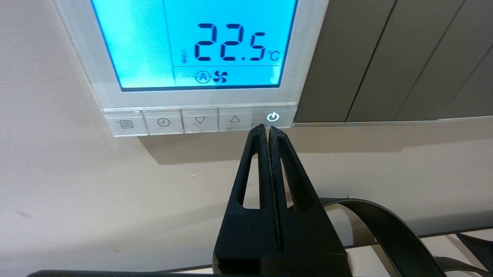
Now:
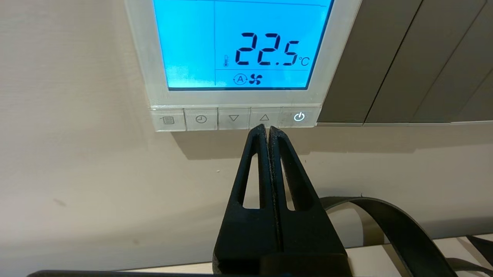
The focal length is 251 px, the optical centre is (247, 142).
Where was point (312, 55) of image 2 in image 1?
[282, 49]
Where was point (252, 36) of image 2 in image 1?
[211, 27]
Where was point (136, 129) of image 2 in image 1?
[97, 133]
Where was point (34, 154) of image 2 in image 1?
out of view
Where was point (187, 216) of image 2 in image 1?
[166, 223]
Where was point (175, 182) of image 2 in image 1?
[148, 188]
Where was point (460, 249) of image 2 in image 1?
[451, 248]
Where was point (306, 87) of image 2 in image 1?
[278, 85]
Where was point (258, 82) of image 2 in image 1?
[223, 80]
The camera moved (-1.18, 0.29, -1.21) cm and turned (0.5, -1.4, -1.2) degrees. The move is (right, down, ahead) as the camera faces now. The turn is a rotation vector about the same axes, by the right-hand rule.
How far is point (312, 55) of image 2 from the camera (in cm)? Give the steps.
Match in image 1: (282, 49)
Lens distortion: small
Corrected for the turn = (282, 49) rotated by (-0.5, 1.4, 1.2) degrees = (290, 52)
Disparity in x = 290 - 312 = -22 px
Pixels from centre = 290 - 247 = 43 px
Depth = (focal length · move right - pixels from centre · move ahead) / disparity = (251 · (-1.18) - 43 · (-1.21)) / (-22) = (-296.18 - (-52.03)) / (-22) = -244.15 / (-22) = 11.1 cm
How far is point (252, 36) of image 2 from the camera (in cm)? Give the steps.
Match in image 1: (211, 27)
Lens distortion: small
Corrected for the turn = (211, 27) rotated by (-0.5, 1.4, 1.2) degrees = (220, 29)
Disparity in x = 220 - 252 = -32 px
Pixels from centre = 220 - 247 = -27 px
Depth = (focal length · move right - pixels from centre · move ahead) / disparity = (251 · (-1.18) - (-27) · (-1.21)) / (-32) = (-296.18 - 32.67) / (-32) = -328.85 / (-32) = 10.3 cm
